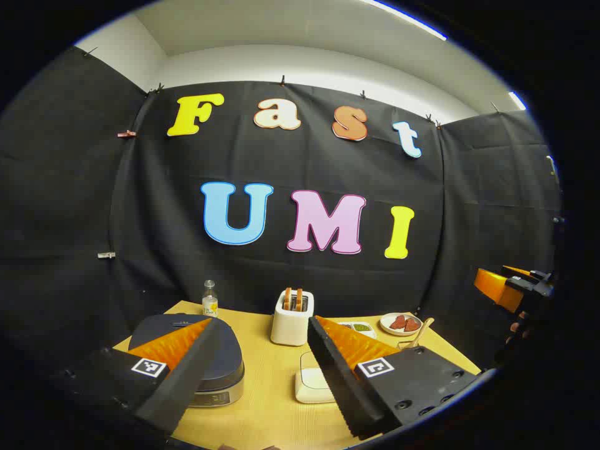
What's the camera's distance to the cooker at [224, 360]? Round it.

11 in

